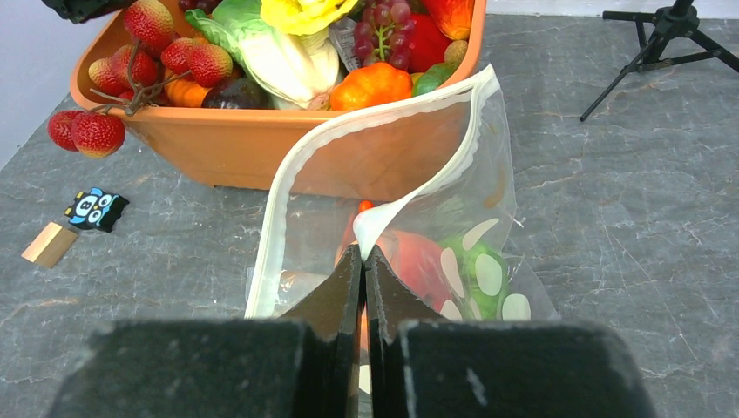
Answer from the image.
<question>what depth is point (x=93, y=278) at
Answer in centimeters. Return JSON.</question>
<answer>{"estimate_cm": 44}</answer>
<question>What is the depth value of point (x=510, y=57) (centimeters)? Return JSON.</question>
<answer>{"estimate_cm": 49}</answer>
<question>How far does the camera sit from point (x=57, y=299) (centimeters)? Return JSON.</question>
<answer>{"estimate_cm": 44}</answer>
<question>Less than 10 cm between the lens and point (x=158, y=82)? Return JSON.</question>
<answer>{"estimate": false}</answer>
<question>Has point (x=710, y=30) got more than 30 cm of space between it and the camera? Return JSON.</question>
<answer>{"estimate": true}</answer>
